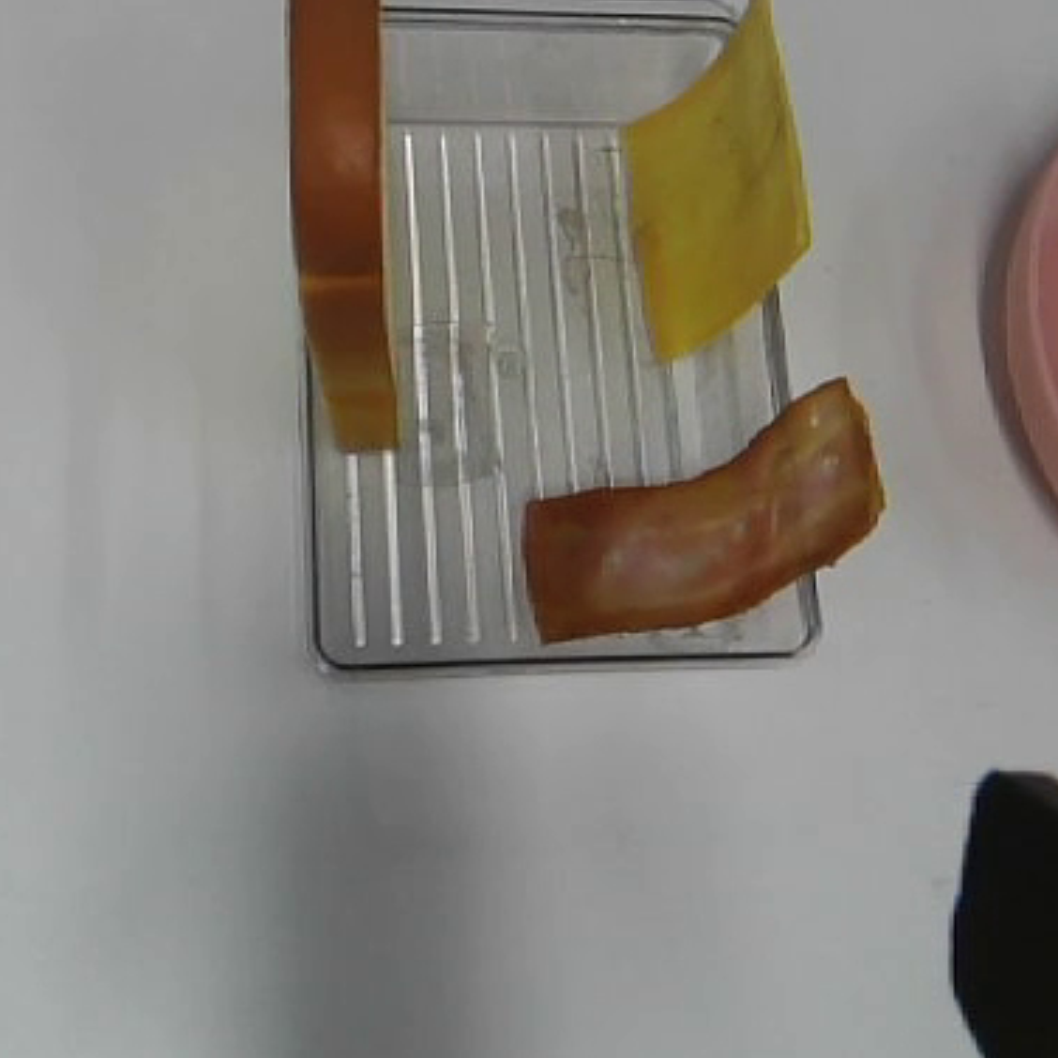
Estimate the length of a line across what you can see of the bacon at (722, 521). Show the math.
Actual size ≈ 10.4 cm
Endpoints: (531, 599), (873, 461)
Size in the image = √((873 − 531)² + (599 − 461)²) = 369 px
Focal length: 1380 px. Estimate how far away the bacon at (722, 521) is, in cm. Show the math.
Depth = focal length × actual size / size in the image = 1380 × 10.4 / 369 = 38.9 cm
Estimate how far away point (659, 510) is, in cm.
40.7
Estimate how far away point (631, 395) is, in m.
0.424
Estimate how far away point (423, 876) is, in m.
0.379
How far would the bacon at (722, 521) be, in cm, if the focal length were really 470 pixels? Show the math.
Depth = focal length × actual size / size in the image = 470 × 10.4 / 369 = 13.2 cm
